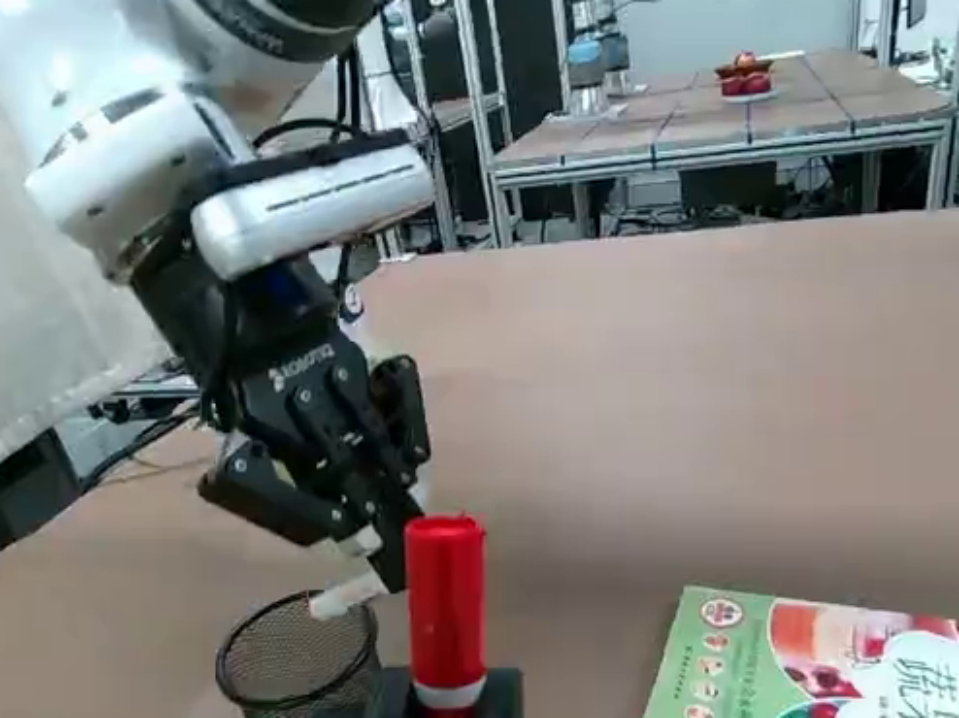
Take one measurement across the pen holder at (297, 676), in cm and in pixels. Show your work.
Actual size ≈ 7.6 cm
Edges: (240, 707), (376, 639)
Apparent size = √((376 - 240)² + (707 - 639)²) = 152 px
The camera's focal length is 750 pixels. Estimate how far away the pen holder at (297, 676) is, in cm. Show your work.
Distance = focal length × actual size / apparent size = 750 × 7.6 / 152 = 37.5 cm
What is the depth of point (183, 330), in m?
0.32
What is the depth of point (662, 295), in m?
1.11
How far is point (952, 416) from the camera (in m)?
0.69
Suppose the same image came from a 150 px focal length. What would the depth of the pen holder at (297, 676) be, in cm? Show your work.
Distance = focal length × actual size / apparent size = 150 × 7.6 / 152 = 7.5 cm
